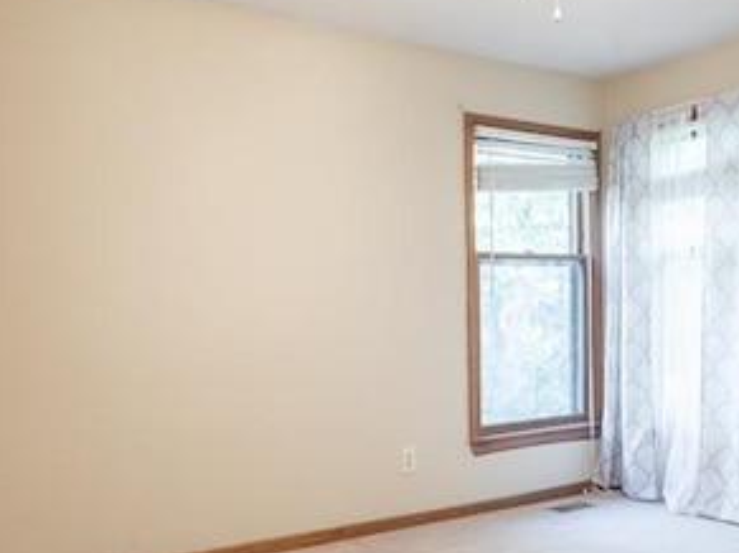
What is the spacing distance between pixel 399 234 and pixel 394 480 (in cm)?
123

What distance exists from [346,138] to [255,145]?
1.64 feet

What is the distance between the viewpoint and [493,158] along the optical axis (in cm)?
449

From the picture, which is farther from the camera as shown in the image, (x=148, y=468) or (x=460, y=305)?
(x=460, y=305)

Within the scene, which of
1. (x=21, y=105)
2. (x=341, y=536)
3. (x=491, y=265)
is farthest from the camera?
(x=491, y=265)

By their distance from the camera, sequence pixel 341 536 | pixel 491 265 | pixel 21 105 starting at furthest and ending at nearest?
pixel 491 265, pixel 341 536, pixel 21 105

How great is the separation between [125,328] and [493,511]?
2.19m

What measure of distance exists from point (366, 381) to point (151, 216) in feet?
4.26

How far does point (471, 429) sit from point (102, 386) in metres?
1.95

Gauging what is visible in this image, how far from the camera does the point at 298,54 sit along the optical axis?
383 cm

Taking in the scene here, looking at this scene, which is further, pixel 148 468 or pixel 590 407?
pixel 590 407

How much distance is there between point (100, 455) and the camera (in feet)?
10.5

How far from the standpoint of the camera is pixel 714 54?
171 inches

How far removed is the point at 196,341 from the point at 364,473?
1.08 metres

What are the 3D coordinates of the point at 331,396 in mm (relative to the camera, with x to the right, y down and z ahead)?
(-183, 578, 3829)

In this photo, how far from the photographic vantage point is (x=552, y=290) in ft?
15.5

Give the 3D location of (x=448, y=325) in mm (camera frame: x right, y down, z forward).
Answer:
(407, 265, 4242)

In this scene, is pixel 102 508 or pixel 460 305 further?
pixel 460 305

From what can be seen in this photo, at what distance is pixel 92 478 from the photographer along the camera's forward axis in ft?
10.4

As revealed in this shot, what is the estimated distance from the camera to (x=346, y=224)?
394cm

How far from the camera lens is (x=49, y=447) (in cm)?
310

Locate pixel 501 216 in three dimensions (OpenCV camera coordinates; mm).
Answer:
(721, -317, 4522)

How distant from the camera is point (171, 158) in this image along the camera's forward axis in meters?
3.44
